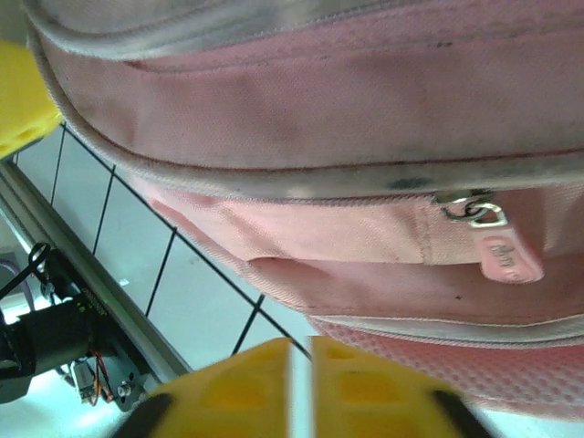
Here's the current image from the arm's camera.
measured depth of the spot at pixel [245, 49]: 85 mm
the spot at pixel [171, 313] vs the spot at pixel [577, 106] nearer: the spot at pixel [577, 106]
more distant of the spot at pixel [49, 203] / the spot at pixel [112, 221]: the spot at pixel [49, 203]
